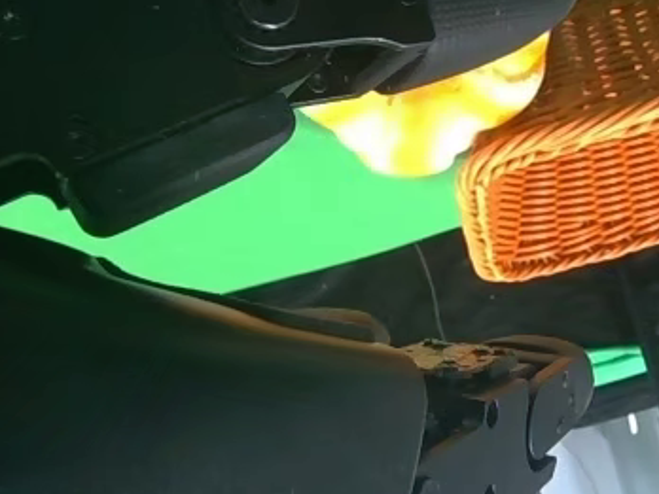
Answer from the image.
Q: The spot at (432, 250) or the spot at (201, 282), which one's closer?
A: The spot at (201, 282)
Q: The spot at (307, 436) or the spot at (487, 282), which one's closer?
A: The spot at (307, 436)
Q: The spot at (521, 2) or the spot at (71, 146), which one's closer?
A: The spot at (71, 146)
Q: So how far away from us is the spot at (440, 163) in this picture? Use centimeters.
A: 28.3 cm
